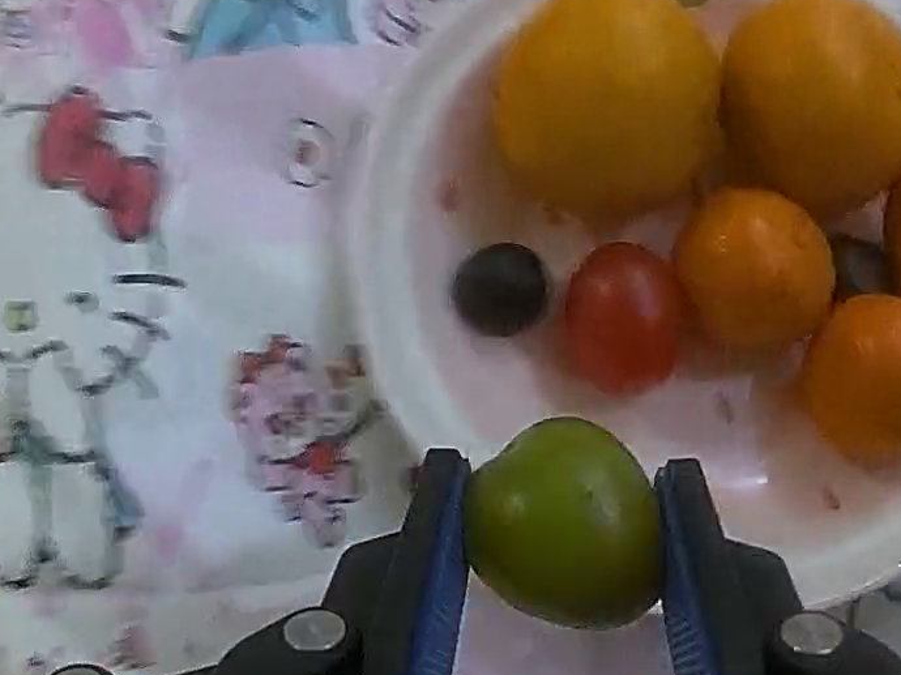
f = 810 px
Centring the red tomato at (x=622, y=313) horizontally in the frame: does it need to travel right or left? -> left
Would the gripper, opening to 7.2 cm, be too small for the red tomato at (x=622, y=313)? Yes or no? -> no
